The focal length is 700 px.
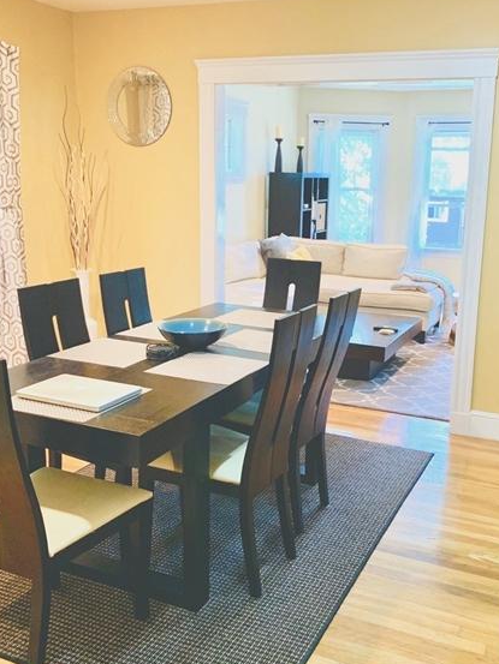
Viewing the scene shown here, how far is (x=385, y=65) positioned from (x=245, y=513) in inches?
111

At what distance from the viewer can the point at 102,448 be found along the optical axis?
210cm

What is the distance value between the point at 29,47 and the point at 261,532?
346 cm

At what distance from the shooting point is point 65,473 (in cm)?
247

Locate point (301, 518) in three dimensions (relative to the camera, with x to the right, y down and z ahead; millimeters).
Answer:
(227, 815, 3048)

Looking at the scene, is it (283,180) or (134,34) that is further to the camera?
(283,180)

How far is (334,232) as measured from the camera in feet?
30.1

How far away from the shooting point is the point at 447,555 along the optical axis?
288 centimetres

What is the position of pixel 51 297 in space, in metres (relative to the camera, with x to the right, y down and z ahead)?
(-0.87, -0.15, 3.13)

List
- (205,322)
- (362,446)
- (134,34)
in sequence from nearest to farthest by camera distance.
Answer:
(205,322)
(362,446)
(134,34)

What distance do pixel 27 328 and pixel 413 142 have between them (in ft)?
22.4

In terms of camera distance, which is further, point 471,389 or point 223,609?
point 471,389

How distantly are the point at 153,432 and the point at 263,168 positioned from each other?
6.58 meters

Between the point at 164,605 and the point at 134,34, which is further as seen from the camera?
the point at 134,34

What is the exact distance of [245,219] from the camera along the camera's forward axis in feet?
26.1

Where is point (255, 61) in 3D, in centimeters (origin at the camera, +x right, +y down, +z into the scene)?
(4, -170, 440)

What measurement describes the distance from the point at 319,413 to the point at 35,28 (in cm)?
327

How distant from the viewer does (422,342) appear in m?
6.54

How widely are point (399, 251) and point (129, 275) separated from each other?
13.8ft

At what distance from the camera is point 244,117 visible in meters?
7.66

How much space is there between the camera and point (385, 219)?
8943mm

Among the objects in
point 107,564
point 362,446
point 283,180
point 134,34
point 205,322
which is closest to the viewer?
point 107,564

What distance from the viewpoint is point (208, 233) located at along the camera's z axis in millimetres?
4826
